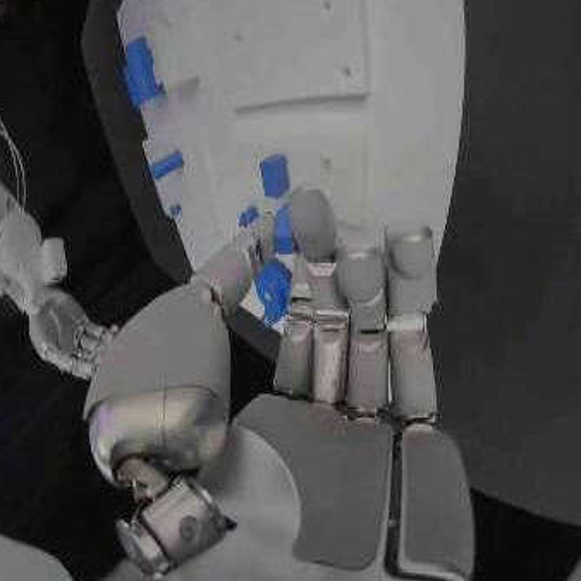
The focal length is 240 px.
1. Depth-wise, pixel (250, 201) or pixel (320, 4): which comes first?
Pixel (320, 4)
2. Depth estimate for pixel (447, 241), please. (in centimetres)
13.0 centimeters
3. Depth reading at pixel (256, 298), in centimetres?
31.9 centimeters
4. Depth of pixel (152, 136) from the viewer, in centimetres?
28.1 centimeters
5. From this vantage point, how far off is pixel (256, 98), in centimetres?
14.1 centimeters
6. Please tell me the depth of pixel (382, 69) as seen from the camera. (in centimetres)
9.7 centimeters
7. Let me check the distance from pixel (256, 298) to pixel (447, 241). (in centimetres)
24.2 centimeters
